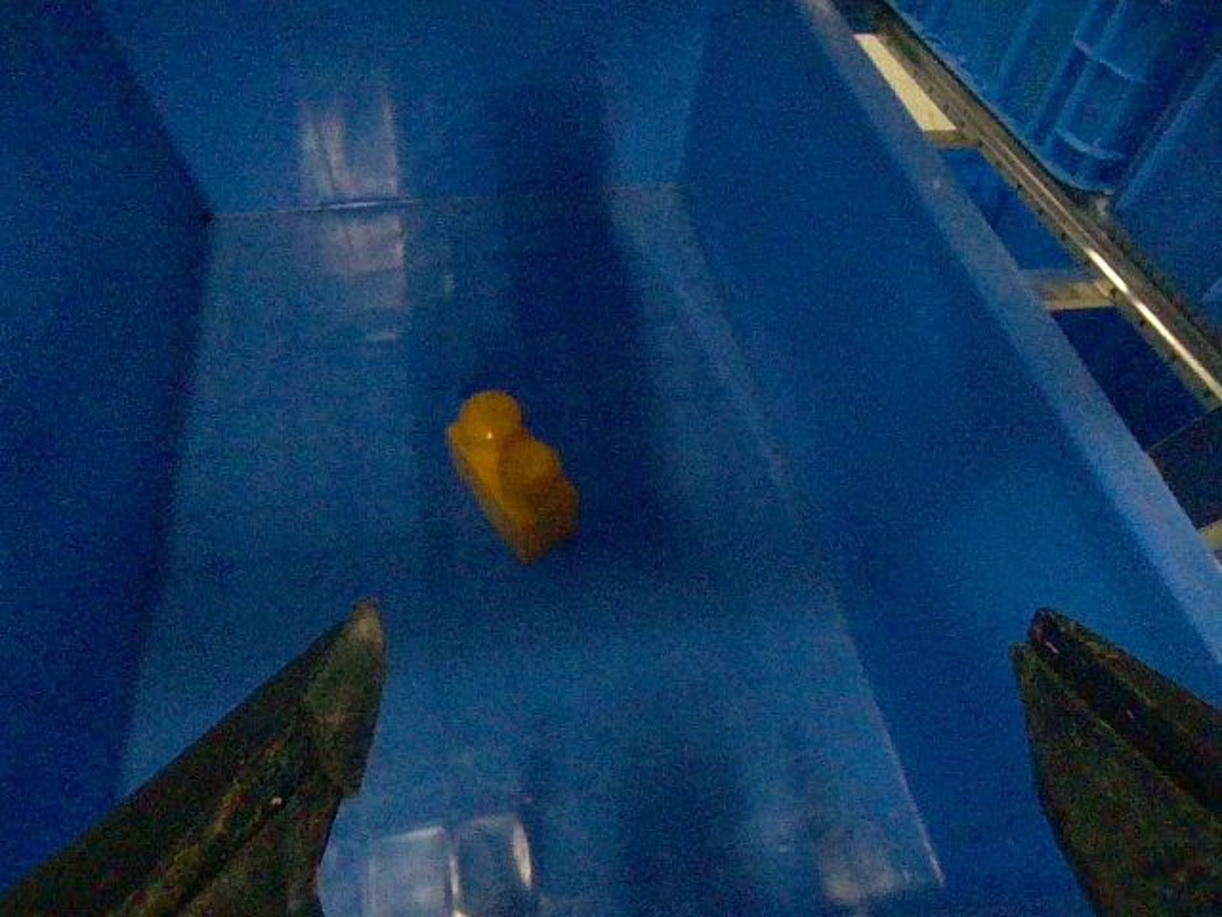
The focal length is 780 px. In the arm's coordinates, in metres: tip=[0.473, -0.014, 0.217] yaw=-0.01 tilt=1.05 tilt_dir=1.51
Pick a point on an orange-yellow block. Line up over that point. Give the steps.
Orange-yellow block: at (510, 469)
Going straight down, the gripper lands at: (613, 832)
Gap right in the image ~ -0.044 m
Gap up in the image ~ 0.143 m
Image right, in the arm's axes = (cos(yaw), sin(yaw)) = (cos(-0.01), sin(-0.01)) = (1.000, -0.010)
Image up, in the arm's axes = (-sin(yaw), cos(yaw)) = (0.010, 1.000)
Move = gap right * image right + gap up * image up = -0.044 * (1.000, -0.010) + 0.143 * (0.010, 1.000) = (-0.043, 0.143) m
New position = tip + move = (0.473, -0.014) + (-0.043, 0.143) = (0.430, 0.129) m
Distance to move = sqrt((-0.043)**2 + 0.143**2) = 0.149 m
Already lined up (within 0.02 m)? 0.149 >= 0.02, so no
